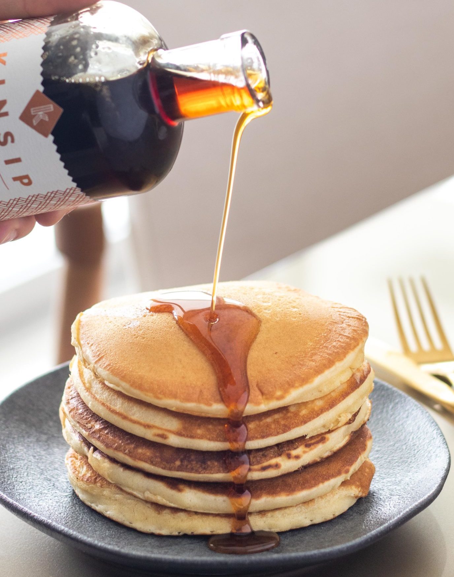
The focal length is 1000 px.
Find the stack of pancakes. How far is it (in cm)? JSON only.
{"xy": [185, 414], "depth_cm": 36.3}
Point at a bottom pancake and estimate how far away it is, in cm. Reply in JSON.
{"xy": [197, 520], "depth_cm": 36.0}
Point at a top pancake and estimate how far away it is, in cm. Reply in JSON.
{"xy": [189, 378], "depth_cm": 36.0}
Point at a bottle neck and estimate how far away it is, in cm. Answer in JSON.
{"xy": [210, 78], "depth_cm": 35.5}
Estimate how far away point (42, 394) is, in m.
0.469
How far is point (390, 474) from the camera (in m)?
0.404
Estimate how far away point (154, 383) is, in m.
0.357
